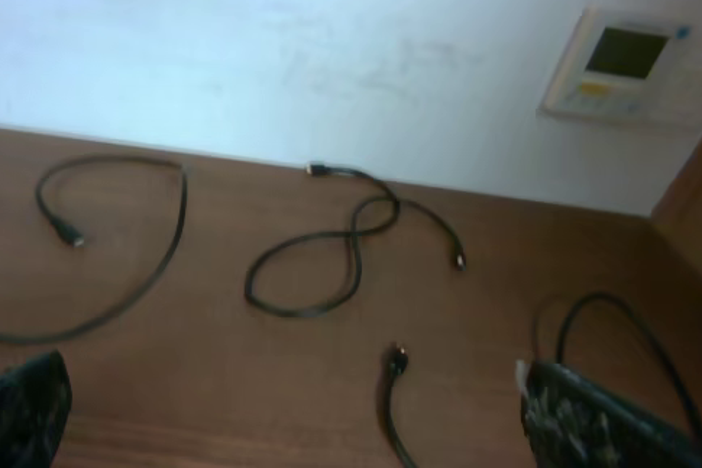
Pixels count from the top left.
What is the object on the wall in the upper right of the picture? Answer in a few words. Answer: A white panel with a dark screen
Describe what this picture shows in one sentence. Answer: Several black cables lie on a brown surface against a pale wall, with a white panel with a dark screen on the wall and dark gripper fingers at the lower edges.
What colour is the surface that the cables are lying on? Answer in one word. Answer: Brown
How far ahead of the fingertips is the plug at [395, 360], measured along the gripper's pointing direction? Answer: 9.4 in.
